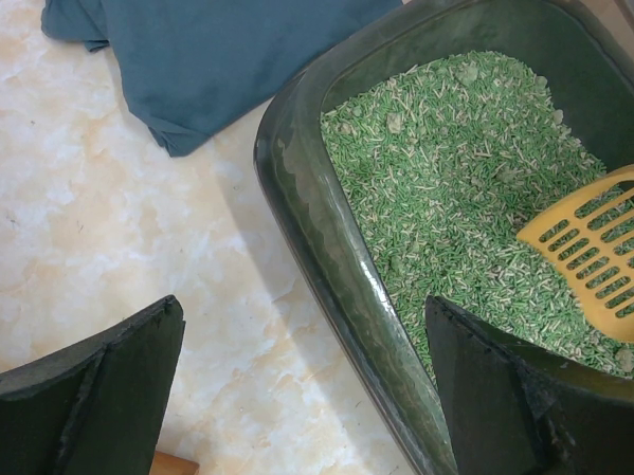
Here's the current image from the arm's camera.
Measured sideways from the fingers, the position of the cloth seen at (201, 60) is 78 mm to the left.
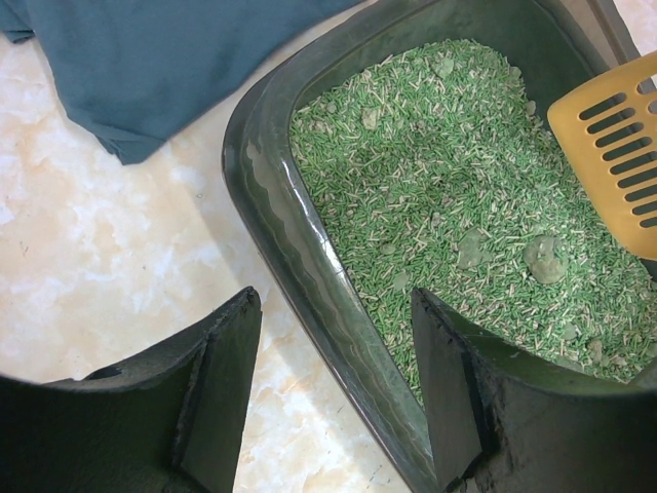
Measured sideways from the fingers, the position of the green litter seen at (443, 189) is 77 mm to the right.
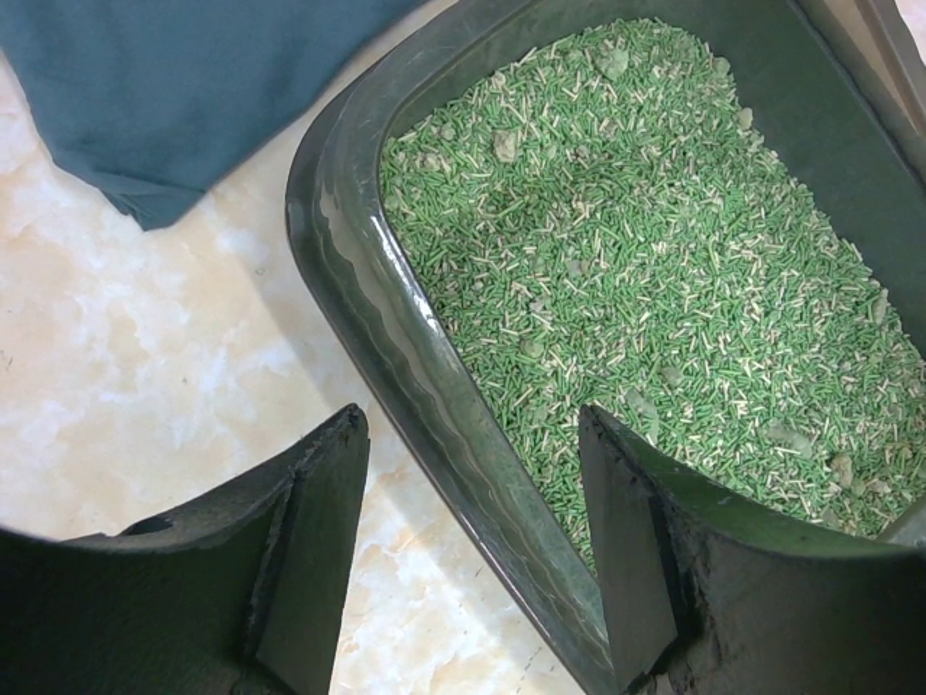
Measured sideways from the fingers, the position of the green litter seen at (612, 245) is 66 mm to the right.
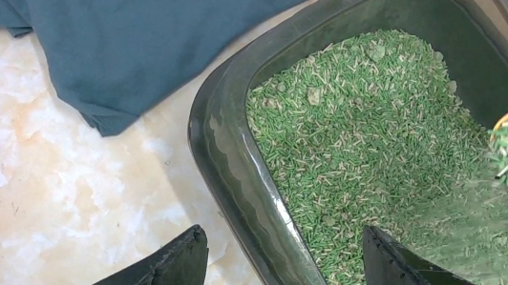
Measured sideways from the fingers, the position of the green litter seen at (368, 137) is 68 mm to the right.
